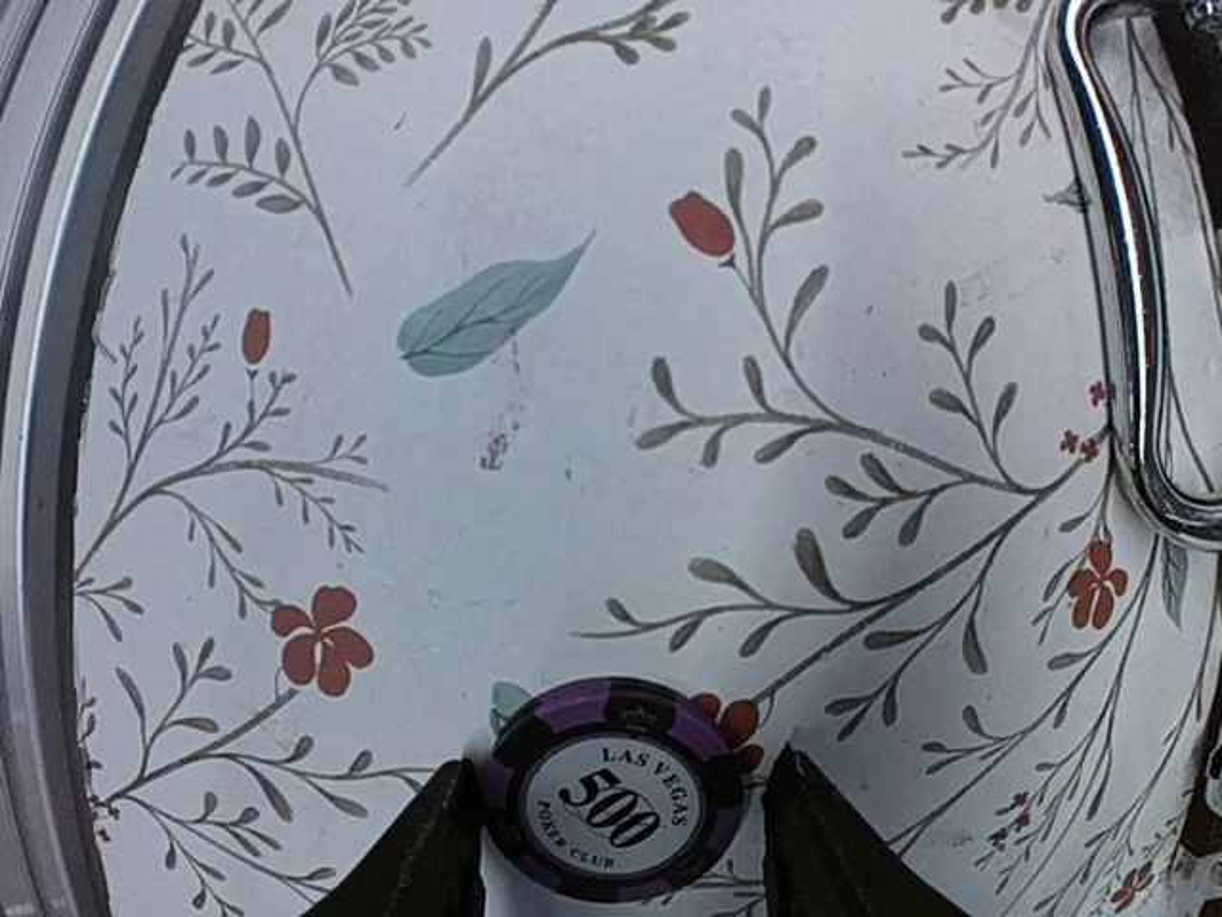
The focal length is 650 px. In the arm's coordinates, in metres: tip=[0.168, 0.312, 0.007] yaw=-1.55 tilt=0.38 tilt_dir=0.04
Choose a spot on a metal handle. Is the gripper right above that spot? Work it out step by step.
Metal handle: pixel (1127, 249)
Where the gripper would land: (622, 786)
Offset right in the picture ~ 0.085 m
Offset up in the picture ~ 0.084 m
Picture right, in the arm's axes = (cos(yaw), sin(yaw)) = (cos(-1.55), sin(-1.55)) = (0.021, -1.000)
Picture up, in the arm's axes = (-sin(yaw), cos(yaw)) = (1.000, 0.021)
Move = offset right * picture right + offset up * picture up = 0.085 * (0.021, -1.000) + 0.084 * (1.000, 0.021) = (0.086, -0.083) m
New position = tip + move = (0.168, 0.312) + (0.086, -0.083) = (0.254, 0.229) m
Distance to move = sqrt(0.086**2 + (-0.083)**2) = 0.120 m
Lined up (within 0.02 m)? 0.120 >= 0.02, so no
